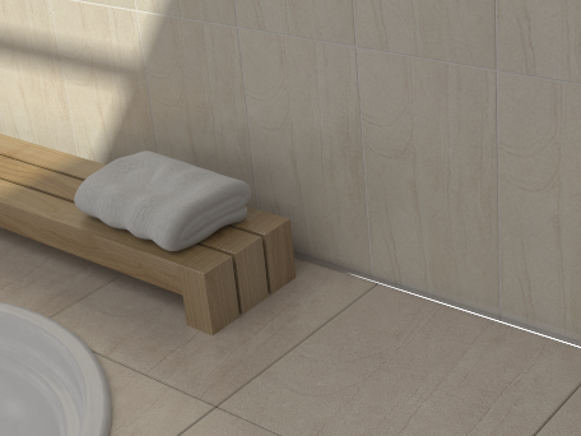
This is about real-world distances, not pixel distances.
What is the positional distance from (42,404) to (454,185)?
35.5 inches

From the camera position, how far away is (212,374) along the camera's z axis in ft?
6.88

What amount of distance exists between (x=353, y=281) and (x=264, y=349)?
0.96 feet

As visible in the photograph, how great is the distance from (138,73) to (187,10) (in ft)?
0.84

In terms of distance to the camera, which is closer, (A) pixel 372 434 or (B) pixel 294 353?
(A) pixel 372 434

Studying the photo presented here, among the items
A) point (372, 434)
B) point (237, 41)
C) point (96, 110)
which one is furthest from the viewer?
point (96, 110)

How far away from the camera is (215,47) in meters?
2.38

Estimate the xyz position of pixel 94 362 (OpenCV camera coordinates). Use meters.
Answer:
(-0.37, 0.27, 2.13)

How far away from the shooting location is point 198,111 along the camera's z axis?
2500 mm

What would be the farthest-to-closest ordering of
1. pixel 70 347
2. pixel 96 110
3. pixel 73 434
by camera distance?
1. pixel 96 110
2. pixel 70 347
3. pixel 73 434

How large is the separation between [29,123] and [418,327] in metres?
1.29

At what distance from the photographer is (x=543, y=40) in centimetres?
187

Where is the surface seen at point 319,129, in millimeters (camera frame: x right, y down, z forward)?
(58, -180, 2285)

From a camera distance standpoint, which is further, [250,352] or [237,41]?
[237,41]

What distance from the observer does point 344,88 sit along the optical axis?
7.20 feet

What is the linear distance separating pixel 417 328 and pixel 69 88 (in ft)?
3.68

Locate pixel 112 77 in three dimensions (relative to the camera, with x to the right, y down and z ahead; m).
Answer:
(-0.42, -0.33, 2.64)

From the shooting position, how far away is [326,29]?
2164 millimetres

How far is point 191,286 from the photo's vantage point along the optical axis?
2.19m

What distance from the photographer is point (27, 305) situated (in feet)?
7.81

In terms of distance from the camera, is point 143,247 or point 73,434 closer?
point 73,434

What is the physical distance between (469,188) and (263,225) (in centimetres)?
45

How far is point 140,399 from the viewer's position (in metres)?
2.04
